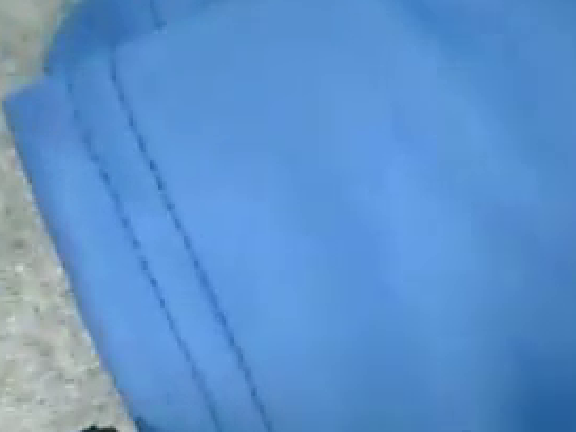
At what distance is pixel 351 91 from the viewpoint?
5.18 inches

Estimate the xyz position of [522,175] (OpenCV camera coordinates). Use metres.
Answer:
(0.032, -0.005, 0.138)

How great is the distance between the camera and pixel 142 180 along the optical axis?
135mm

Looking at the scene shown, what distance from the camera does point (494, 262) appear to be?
5.63 inches

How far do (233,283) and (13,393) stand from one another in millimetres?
40

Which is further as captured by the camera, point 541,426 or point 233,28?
point 541,426

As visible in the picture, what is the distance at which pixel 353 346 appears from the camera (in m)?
0.147

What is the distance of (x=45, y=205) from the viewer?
0.135 metres

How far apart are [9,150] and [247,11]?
0.124 feet

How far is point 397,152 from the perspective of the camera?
0.445 ft

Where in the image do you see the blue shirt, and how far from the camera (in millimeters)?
(503, 156), 137 millimeters

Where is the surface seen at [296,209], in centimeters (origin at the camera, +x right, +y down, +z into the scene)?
(0.1, -0.1, 13.8)

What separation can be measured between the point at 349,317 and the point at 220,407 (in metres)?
0.026

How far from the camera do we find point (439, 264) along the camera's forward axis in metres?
0.142

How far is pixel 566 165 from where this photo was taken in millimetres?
138
